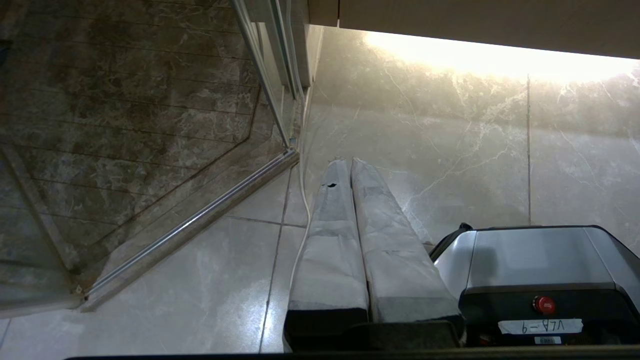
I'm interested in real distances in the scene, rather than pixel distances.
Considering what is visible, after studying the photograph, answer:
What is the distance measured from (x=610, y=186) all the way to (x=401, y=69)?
23.57 inches

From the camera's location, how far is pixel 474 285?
1.703 feet

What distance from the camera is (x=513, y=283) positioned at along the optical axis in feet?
1.698

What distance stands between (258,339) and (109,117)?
0.687 m

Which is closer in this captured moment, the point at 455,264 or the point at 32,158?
the point at 455,264

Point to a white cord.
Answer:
[308,214]

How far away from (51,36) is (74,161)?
0.419 metres

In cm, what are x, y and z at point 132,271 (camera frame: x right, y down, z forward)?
(-43.7, 20.0, 75.2)

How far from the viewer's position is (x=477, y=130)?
0.857m

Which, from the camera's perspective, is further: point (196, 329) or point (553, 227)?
point (196, 329)

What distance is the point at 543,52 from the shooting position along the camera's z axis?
86.6cm

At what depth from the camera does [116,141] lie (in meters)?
0.846

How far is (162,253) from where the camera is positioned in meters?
0.770

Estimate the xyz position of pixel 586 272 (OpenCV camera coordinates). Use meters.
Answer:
(0.419, 0.140, 0.522)

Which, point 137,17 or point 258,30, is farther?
point 137,17

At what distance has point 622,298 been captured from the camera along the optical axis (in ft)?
1.691

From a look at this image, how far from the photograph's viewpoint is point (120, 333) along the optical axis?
0.736 meters

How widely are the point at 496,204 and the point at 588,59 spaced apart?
0.468 meters
